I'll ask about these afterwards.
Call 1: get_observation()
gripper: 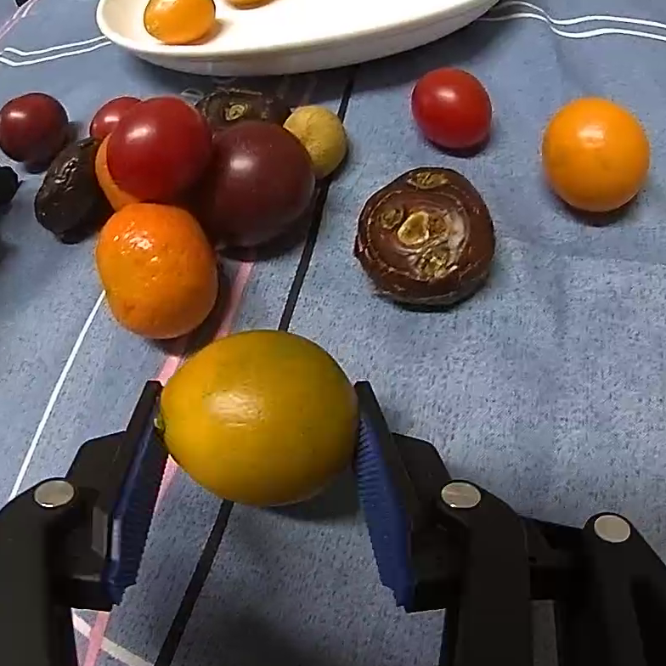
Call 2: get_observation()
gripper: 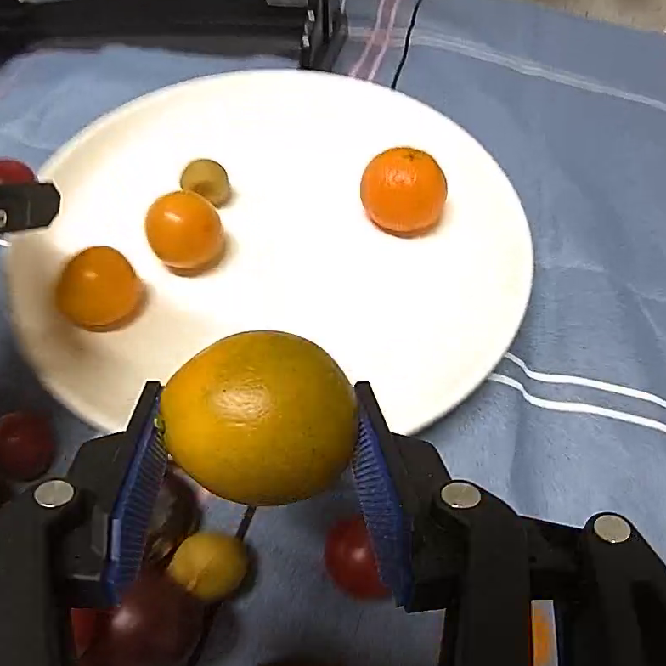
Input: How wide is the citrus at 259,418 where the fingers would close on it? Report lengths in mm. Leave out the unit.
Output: 40
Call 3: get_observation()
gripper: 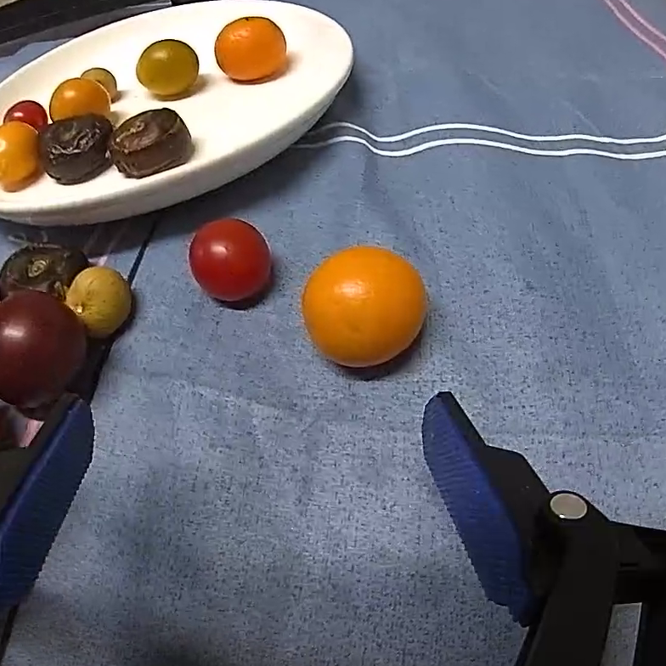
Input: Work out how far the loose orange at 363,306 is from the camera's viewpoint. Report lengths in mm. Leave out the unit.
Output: 148
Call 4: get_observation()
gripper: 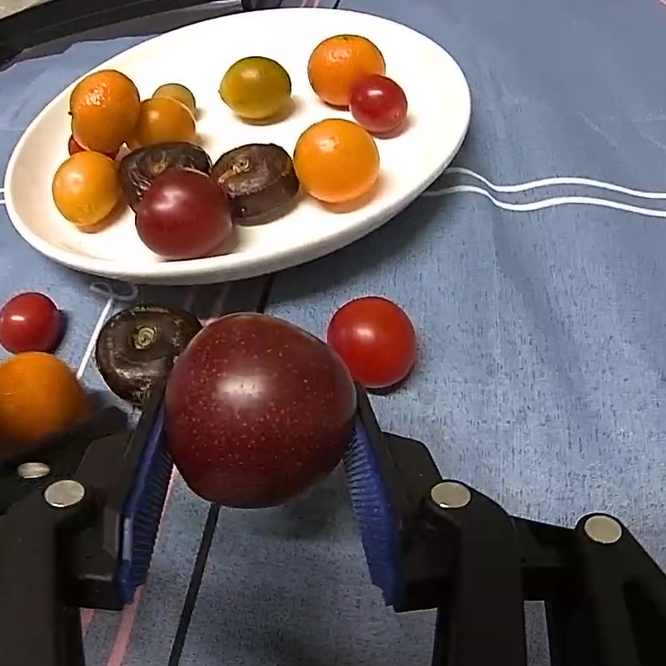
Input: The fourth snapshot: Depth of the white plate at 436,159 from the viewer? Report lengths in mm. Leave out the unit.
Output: 211
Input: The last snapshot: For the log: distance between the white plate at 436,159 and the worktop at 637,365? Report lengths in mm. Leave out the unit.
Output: 118
